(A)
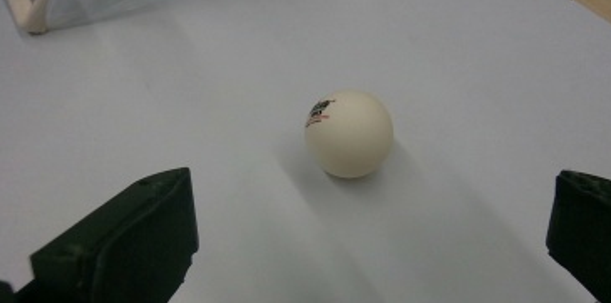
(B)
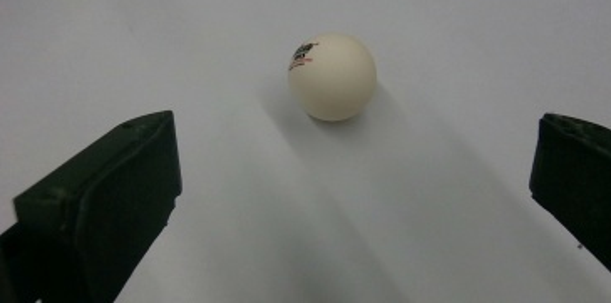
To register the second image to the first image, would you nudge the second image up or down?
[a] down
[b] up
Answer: [a]
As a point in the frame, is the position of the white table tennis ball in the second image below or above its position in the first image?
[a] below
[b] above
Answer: [b]
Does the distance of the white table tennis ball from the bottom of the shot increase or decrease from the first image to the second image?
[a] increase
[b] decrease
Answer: [a]
